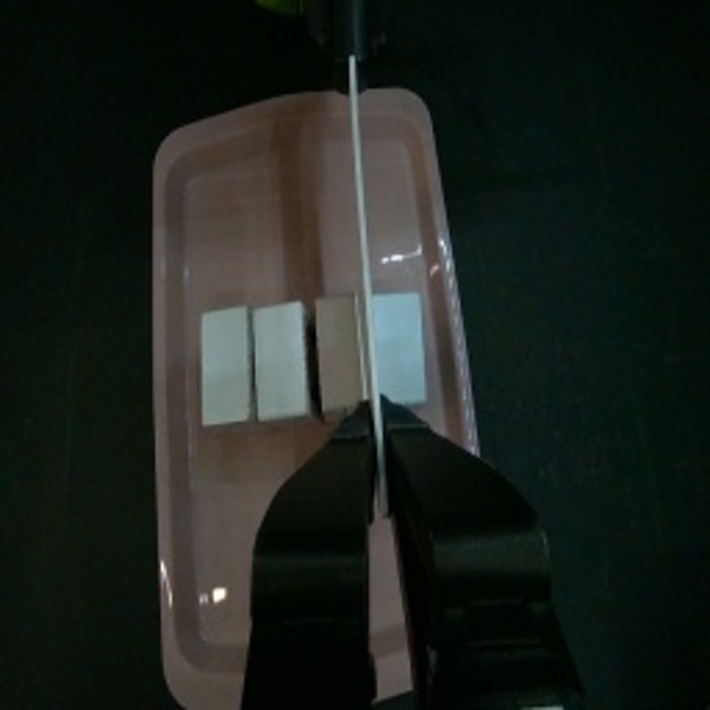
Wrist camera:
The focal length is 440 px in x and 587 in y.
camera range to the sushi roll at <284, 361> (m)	0.179
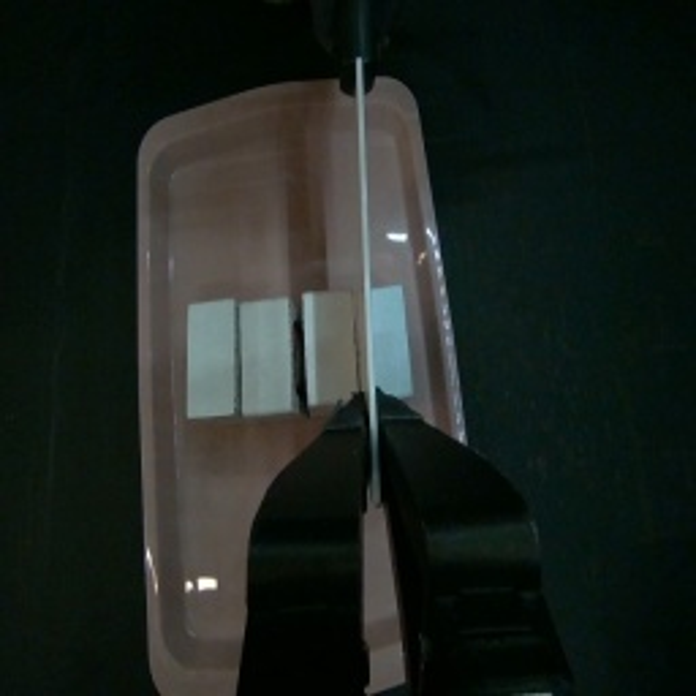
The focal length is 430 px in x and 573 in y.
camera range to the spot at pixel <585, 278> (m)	0.220
